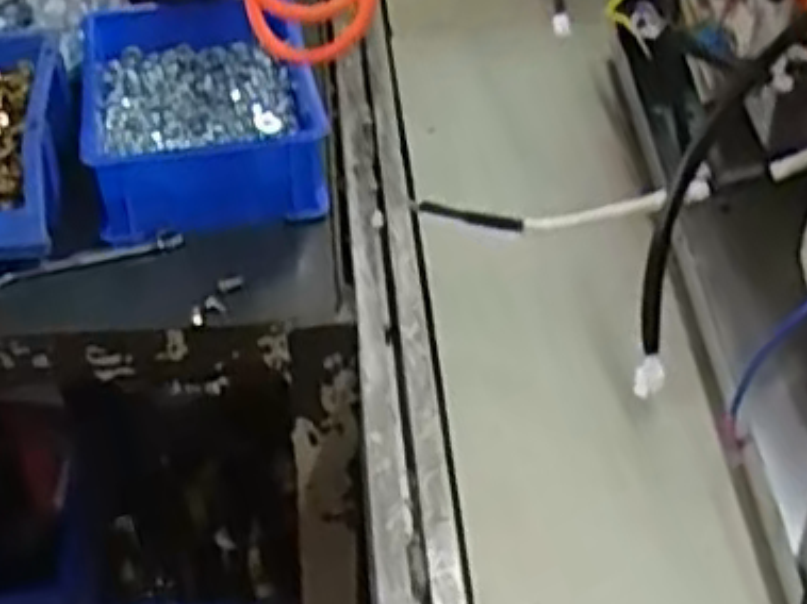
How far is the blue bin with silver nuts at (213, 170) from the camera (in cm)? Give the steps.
Opposite edges: (79, 119), (329, 119)
True span ≈ 16.7 cm
Span in the image = 329 - 79 = 250 px
Focal length ≈ 1210 px
Distance from the camera = focal length * true span / span in the image = 1210 * 16.7 / 250 = 80.8 cm
